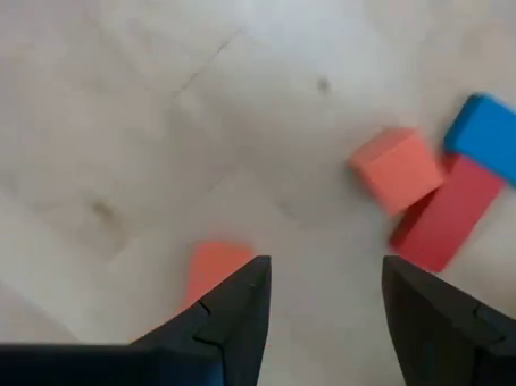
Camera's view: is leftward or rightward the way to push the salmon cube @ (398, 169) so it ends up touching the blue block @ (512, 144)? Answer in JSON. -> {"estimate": "rightward"}
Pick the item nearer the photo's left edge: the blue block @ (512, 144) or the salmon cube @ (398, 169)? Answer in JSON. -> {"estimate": "the salmon cube"}
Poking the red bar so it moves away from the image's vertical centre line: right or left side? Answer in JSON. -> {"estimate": "left"}
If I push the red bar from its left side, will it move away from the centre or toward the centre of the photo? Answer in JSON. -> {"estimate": "away from the centre"}
